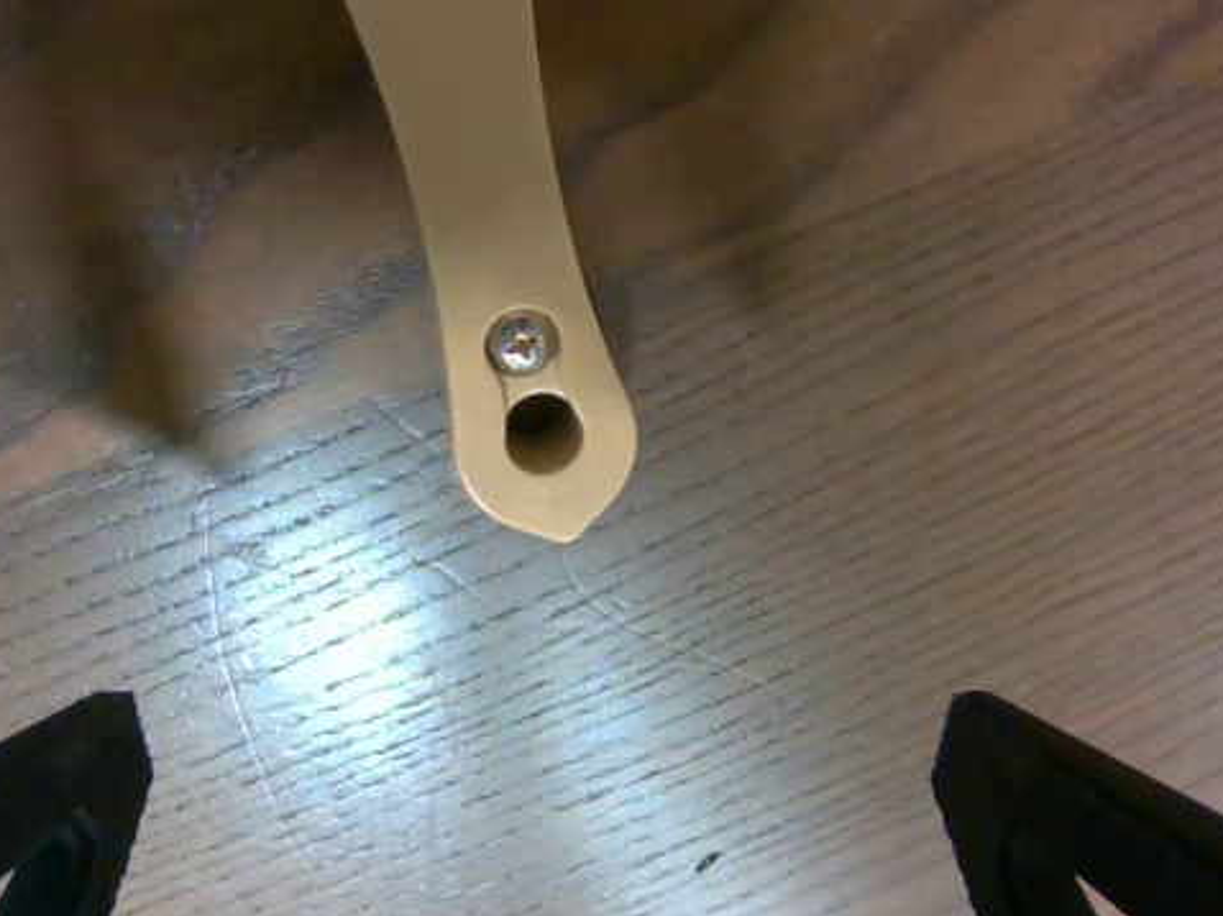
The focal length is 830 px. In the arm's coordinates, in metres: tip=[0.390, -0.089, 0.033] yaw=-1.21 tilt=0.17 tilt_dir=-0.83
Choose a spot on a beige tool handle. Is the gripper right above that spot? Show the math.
Beige tool handle: at (546, 438)
Where the gripper would land: (492, 575)
Offset right in the image ≈ 0.006 m
Offset up in the image ≈ 0.029 m
Image right, in the arm's axes = (cos(yaw), sin(yaw)) = (cos(-1.21), sin(-1.21)) = (0.353, -0.936)
Image up, in the arm's axes = (-sin(yaw), cos(yaw)) = (0.936, 0.353)
Move = offset right × image right + offset up × image up = 0.006 × (0.353, -0.936) + 0.029 × (0.936, 0.353) = (0.029, 0.005) m
Goal = tip + move = (0.390, -0.089) + (0.029, 0.005) = (0.419, -0.084) m
Distance to move = √(0.029² + 0.005²) = 0.029 m
Lined up (within 0.02 m)? 0.029 ≥ 0.02, so no
